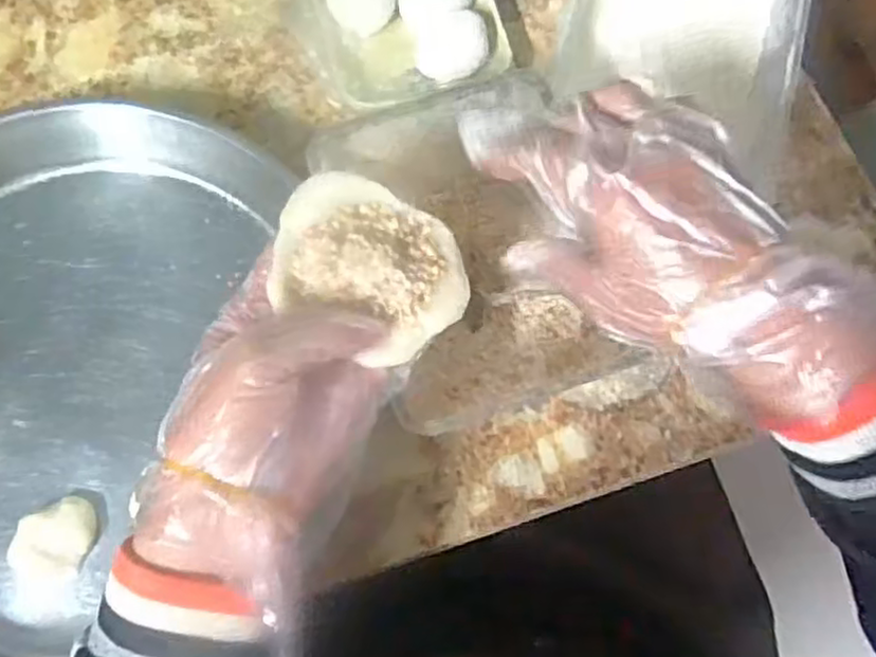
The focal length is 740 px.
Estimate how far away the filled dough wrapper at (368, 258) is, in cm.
31.9
